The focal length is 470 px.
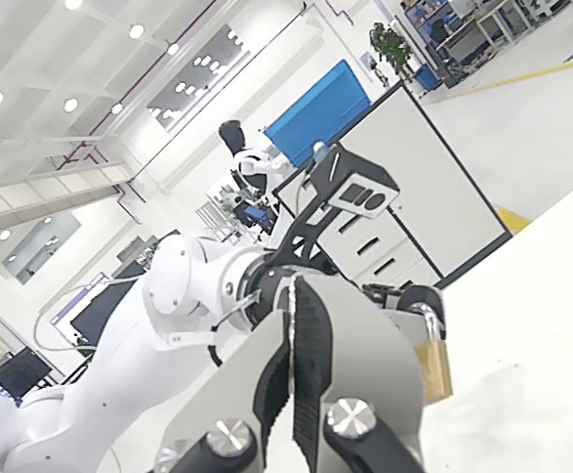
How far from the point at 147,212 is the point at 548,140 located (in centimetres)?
480.7

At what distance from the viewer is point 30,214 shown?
228.99 inches

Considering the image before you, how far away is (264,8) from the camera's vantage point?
656.4 centimetres

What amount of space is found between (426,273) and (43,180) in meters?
5.51

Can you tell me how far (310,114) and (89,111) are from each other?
5179mm

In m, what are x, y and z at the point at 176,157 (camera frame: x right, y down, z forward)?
(-1.420, -1.058, 6.345)

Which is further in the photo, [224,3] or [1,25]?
[224,3]

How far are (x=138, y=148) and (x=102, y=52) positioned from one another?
4.139ft

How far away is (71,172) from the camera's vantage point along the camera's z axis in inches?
253.14

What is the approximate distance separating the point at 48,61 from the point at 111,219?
1.95m

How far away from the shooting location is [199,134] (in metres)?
6.35

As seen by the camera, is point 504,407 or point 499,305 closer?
point 504,407

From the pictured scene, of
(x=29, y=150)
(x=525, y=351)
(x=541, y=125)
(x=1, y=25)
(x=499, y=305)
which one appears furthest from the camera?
(x=29, y=150)

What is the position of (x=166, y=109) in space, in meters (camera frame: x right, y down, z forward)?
(-1.601, -1.741, 6.603)

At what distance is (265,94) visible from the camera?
6.47 meters

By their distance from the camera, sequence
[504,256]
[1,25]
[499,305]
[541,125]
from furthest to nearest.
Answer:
[1,25] > [541,125] > [504,256] > [499,305]

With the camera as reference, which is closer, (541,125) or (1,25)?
(541,125)

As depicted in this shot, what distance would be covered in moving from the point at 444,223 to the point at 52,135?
5.69 m

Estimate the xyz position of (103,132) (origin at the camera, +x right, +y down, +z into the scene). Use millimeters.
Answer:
(-2480, -1456, 6570)

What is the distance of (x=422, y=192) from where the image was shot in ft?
7.53

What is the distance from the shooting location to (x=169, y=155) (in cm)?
634.4

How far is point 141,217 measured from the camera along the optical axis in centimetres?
634.3

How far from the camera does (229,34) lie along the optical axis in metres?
6.57
